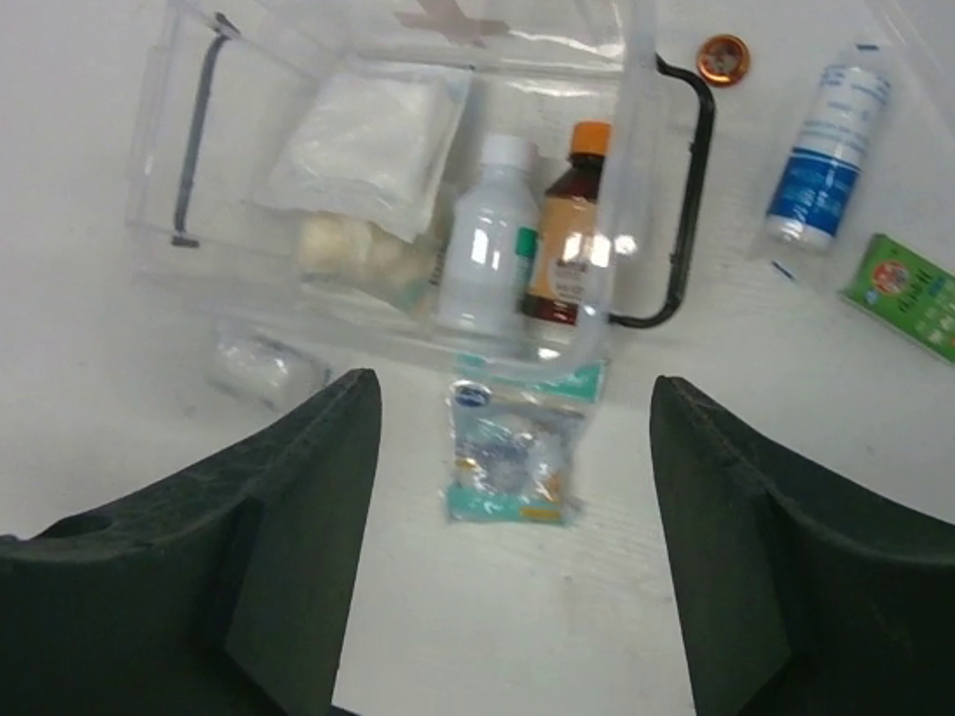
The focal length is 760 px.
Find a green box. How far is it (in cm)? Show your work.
Location: (917, 299)
Edge pixels: (900, 331), (938, 266)
Span in the image = sqrt((938 - 900)^2 + (331 - 266)^2) = 75 px
Actual span ≈ 3.3 cm
Depth = focal length * actual span / span in the image = 760 * 3.3 / 75 = 33.4 cm
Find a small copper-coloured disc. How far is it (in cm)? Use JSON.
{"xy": [721, 58], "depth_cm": 38.4}
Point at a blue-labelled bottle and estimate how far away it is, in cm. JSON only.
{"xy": [828, 159], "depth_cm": 34.5}
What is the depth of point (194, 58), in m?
0.35
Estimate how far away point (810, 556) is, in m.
0.07
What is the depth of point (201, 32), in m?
0.35
